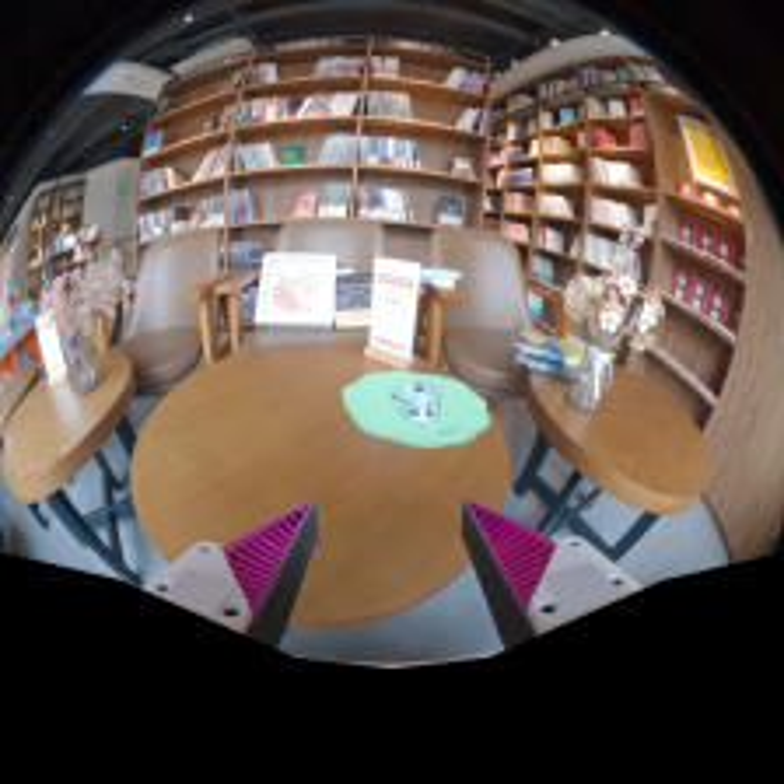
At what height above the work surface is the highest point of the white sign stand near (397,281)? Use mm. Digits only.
203

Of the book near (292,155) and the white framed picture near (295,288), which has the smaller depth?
white framed picture

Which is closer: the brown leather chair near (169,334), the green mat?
green mat

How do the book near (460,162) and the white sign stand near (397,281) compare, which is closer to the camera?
white sign stand

